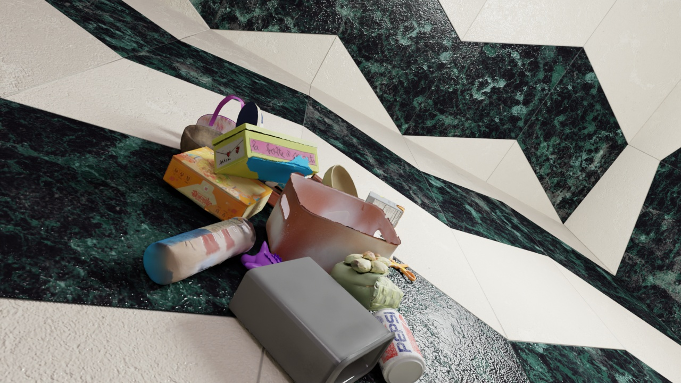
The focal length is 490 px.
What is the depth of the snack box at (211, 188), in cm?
109.4
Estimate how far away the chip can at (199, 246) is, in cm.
87.8
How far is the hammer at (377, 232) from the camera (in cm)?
138.6
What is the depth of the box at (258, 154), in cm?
109.9
